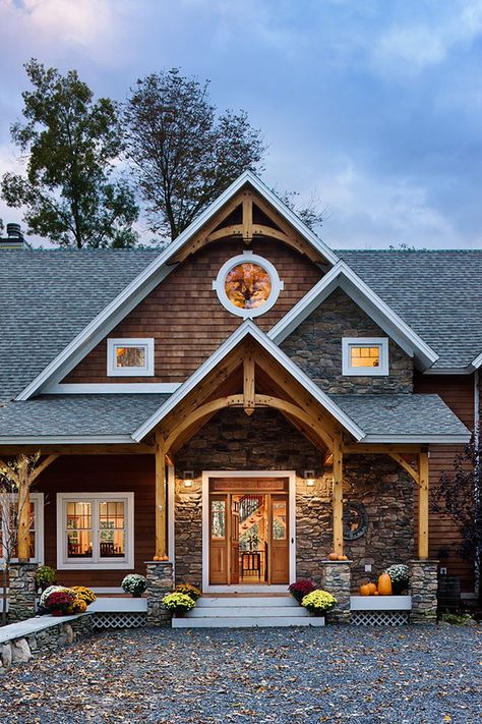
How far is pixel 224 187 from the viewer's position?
3108cm

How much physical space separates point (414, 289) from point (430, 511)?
18.3 ft

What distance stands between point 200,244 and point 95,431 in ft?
14.8

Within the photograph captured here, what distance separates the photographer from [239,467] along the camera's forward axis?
15445mm

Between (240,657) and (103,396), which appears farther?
(103,396)

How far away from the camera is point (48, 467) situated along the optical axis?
15523mm

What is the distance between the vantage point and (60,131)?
3244 centimetres

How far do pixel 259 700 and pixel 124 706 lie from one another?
143cm

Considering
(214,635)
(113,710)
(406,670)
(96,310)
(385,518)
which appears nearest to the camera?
(113,710)

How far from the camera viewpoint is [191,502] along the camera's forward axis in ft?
50.4

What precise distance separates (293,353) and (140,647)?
667 centimetres

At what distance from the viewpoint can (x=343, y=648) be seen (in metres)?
11.0

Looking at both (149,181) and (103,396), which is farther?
(149,181)

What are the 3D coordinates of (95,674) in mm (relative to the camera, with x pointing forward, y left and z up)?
(9391, 1788, -3825)

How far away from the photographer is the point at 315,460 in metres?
15.4

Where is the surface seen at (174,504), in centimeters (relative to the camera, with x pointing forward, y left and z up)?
(1534, 133, -285)

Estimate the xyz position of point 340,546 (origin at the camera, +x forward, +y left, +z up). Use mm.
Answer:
(13297, -1720, -3194)

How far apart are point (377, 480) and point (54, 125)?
23662 millimetres

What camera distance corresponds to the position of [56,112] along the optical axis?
1280 inches

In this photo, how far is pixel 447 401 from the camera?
16.5 m

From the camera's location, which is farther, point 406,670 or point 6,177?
point 6,177

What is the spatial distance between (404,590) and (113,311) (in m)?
7.68

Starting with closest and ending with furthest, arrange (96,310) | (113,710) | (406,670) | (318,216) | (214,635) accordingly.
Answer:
(113,710) < (406,670) < (214,635) < (96,310) < (318,216)
